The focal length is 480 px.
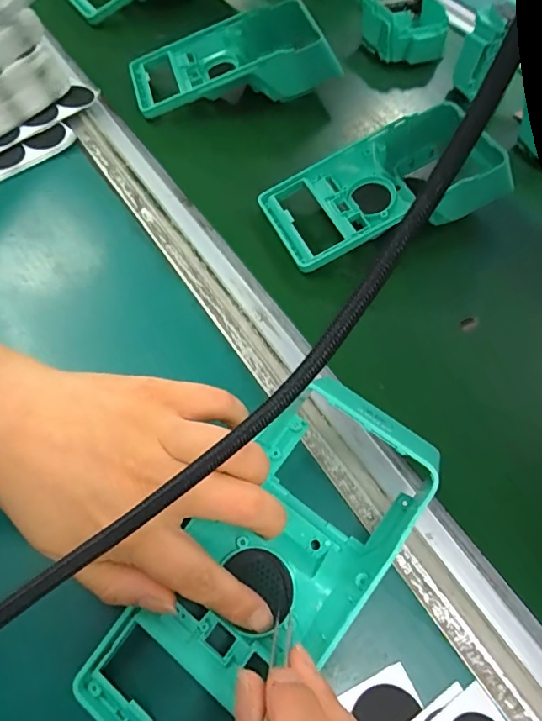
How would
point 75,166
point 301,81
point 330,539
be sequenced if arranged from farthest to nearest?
point 301,81
point 75,166
point 330,539

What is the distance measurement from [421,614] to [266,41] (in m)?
0.49

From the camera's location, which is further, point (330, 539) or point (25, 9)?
point (25, 9)

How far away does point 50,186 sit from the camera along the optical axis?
379 millimetres

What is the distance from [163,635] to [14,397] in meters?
0.12

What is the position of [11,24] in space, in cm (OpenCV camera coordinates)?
(-19.8, -25.7, 36.8)

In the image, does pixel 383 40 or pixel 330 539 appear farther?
pixel 383 40

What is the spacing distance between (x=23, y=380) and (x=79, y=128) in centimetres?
29.4

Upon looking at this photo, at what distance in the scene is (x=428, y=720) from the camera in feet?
0.70

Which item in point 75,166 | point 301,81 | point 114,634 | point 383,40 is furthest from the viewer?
point 383,40

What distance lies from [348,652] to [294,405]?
12.1cm

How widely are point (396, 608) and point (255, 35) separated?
1.607 ft

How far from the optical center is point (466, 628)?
9.32 inches

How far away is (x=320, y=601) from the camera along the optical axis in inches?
8.58

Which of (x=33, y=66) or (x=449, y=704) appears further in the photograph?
(x=33, y=66)

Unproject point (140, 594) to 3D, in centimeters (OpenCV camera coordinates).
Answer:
(-5.4, 9.7, 19.9)

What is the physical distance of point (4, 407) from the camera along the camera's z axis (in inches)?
7.66

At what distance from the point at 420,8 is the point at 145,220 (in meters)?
0.40

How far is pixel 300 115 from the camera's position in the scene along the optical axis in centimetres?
45.1

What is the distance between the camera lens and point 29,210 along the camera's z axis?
373 mm

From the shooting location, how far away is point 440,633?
236mm

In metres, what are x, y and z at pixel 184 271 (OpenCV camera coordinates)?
(-0.062, -0.064, 0.345)

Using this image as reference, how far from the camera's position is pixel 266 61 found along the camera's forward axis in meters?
0.41
